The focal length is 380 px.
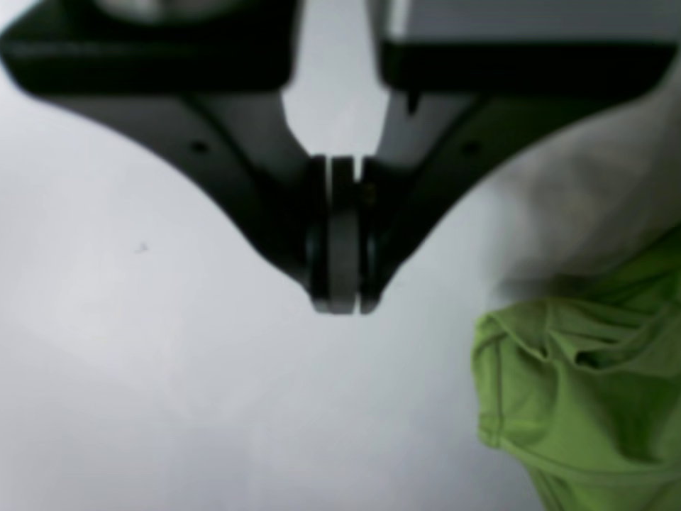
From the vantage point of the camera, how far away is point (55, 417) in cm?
22.1

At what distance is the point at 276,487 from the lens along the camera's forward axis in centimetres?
24.7

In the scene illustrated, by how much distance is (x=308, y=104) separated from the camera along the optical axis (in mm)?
191

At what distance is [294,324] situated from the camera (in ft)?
0.73

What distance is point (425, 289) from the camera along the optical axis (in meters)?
0.22

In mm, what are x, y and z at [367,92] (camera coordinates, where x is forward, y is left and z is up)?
(192, -14, 82)

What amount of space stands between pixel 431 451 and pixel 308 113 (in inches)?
8.75

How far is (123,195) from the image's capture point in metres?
0.20

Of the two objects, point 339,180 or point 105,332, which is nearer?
point 339,180

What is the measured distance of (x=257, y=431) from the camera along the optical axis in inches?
9.27

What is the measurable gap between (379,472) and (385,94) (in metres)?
0.23

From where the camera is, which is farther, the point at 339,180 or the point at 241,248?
the point at 241,248

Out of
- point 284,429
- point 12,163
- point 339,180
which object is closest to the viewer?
point 339,180

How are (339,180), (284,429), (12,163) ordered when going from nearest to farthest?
1. (339,180)
2. (12,163)
3. (284,429)

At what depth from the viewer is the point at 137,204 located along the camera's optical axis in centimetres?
19.7

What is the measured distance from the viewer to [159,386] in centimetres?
22.2

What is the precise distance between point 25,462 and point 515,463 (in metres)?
0.31

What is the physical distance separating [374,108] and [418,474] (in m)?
0.23

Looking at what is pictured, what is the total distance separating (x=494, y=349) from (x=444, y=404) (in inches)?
2.36

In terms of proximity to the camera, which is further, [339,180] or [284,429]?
[284,429]

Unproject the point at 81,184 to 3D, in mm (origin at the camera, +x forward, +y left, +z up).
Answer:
(192, 131, 36)

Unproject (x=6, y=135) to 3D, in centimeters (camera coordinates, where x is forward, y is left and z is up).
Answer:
(18.4, 16.2, 5.8)

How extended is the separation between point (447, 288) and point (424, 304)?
0.02 metres
